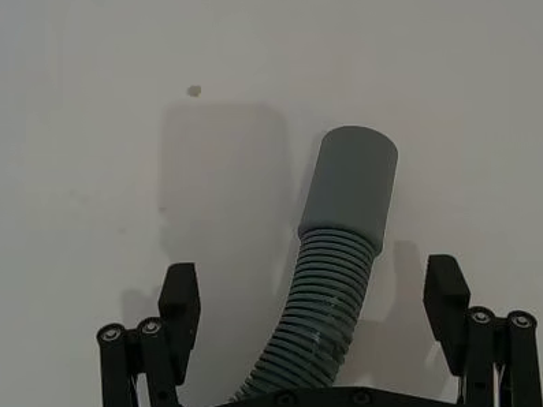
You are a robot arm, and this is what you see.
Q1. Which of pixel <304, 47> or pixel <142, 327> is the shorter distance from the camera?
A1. pixel <142, 327>

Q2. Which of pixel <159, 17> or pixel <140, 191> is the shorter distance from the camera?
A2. pixel <140, 191>

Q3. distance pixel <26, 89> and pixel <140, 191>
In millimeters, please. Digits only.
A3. 64

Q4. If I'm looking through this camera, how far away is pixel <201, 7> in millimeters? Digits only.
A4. 223

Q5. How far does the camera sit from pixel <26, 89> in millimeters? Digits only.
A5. 209

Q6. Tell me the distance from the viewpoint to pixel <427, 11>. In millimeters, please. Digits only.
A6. 222

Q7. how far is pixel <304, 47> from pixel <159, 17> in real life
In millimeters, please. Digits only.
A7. 61

